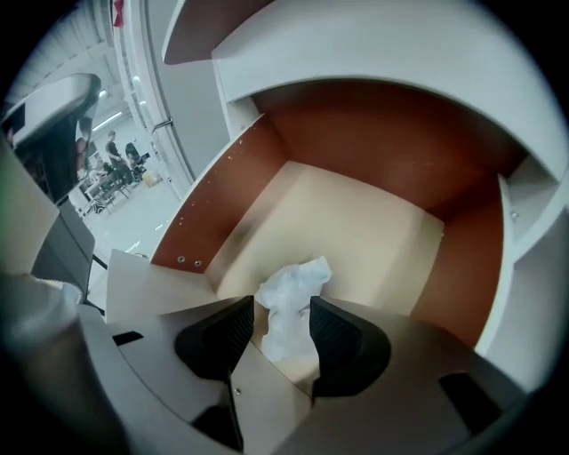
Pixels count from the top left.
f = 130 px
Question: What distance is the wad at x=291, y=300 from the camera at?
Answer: 0.121 meters

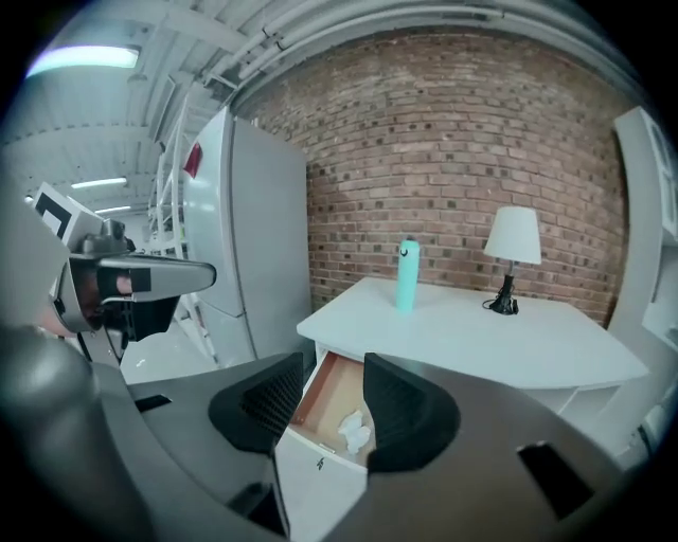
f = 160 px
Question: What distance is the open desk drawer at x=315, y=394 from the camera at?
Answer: 0.418 meters

